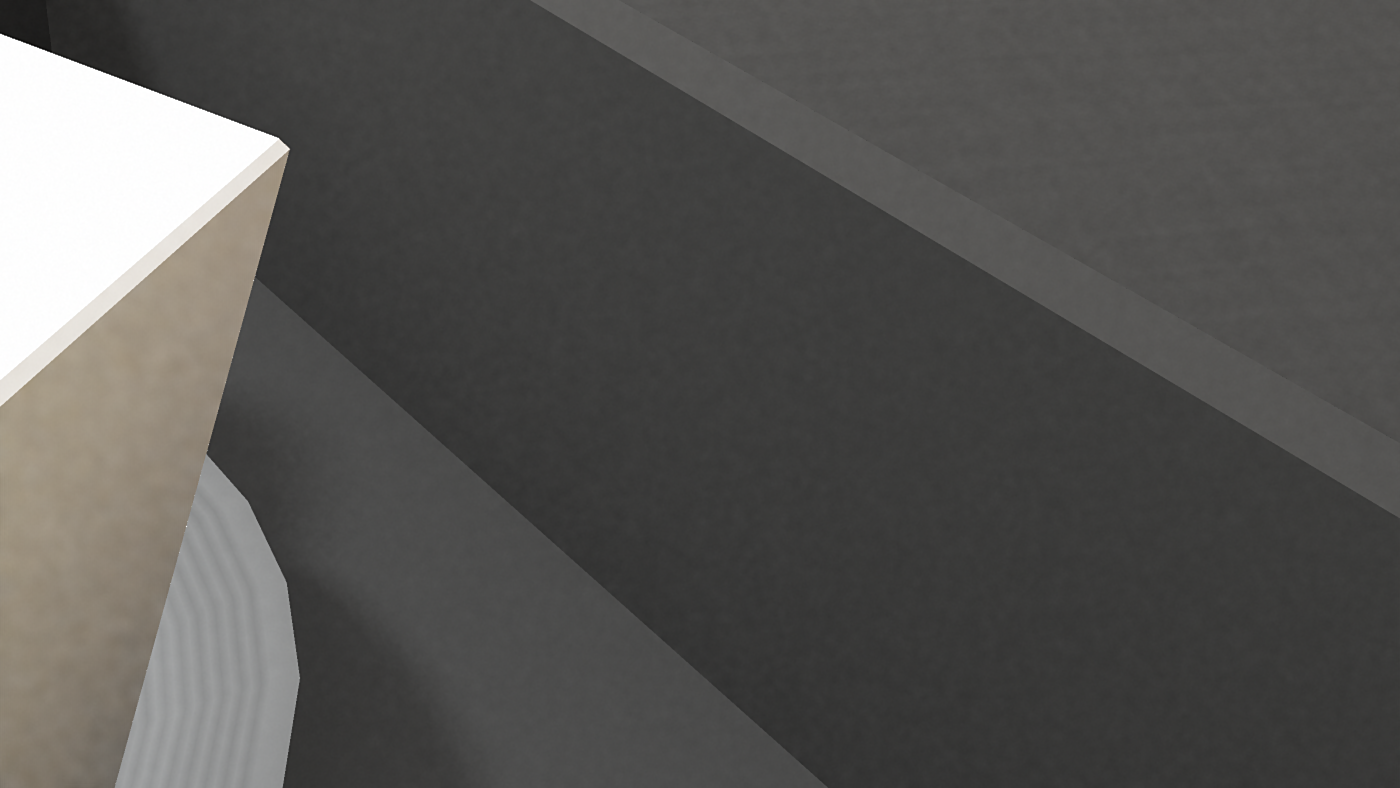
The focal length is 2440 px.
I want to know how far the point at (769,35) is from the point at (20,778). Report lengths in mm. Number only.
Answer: 322
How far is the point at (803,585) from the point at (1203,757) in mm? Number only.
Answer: 60
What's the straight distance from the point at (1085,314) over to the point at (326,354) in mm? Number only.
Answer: 164
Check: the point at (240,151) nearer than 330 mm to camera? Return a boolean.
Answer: True
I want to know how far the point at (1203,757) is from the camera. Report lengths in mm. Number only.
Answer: 214
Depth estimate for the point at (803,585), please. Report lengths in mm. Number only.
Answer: 263
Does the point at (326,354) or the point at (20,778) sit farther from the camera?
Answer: point at (326,354)
